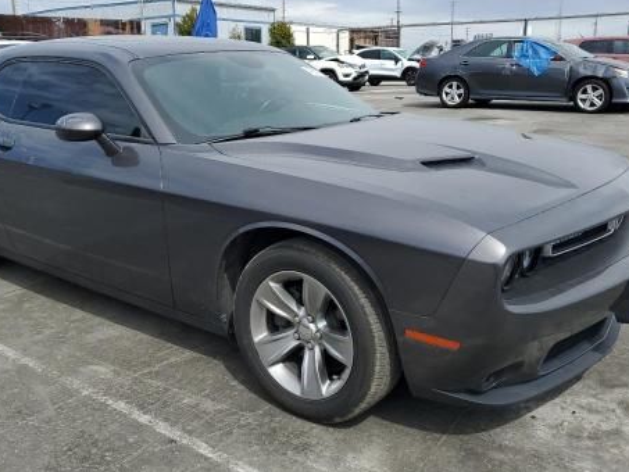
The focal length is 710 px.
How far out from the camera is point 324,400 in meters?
2.79

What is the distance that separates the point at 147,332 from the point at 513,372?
200 centimetres

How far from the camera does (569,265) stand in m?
2.65

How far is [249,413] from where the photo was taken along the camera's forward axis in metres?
2.97

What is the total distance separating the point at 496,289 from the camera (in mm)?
2322

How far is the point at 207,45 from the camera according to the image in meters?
3.95

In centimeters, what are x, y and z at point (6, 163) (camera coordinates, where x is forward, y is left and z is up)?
(387, 173, 41)

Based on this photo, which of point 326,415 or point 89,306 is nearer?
point 326,415

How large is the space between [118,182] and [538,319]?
1.94 meters

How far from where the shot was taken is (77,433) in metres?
2.80

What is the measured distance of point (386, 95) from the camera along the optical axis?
20.7m

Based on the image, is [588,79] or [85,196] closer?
[85,196]

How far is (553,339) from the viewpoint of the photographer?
100 inches

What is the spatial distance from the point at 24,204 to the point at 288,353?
1873 mm

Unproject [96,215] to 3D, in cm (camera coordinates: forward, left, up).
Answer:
(342, 107, 10)

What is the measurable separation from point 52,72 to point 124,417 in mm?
2009

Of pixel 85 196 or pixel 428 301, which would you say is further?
pixel 85 196

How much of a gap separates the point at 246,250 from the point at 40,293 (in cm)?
198

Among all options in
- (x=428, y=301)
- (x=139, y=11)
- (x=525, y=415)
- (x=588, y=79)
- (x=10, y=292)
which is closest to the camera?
(x=428, y=301)

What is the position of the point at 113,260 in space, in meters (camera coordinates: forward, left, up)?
(3.43, 0.99, -0.12)

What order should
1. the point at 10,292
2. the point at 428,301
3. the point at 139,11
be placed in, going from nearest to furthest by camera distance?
the point at 428,301
the point at 10,292
the point at 139,11

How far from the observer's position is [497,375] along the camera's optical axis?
2.53 m

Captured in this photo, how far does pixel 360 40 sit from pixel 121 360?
38.7 metres
